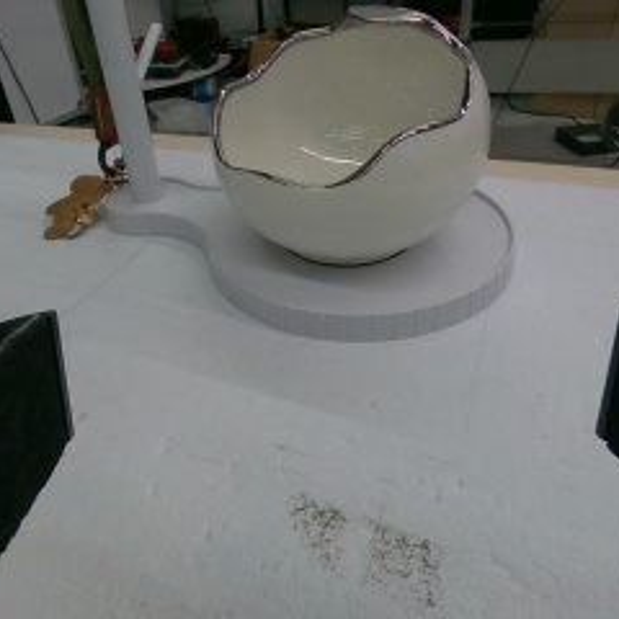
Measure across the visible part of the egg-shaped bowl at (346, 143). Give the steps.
Real span ≈ 11.9 cm
Edges: (234, 200), (480, 76)
Apparent span = √((480 - 234)² + (200 - 76)²) = 275 px
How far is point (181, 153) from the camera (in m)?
0.472
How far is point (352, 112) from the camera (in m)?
0.301
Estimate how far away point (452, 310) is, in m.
0.257
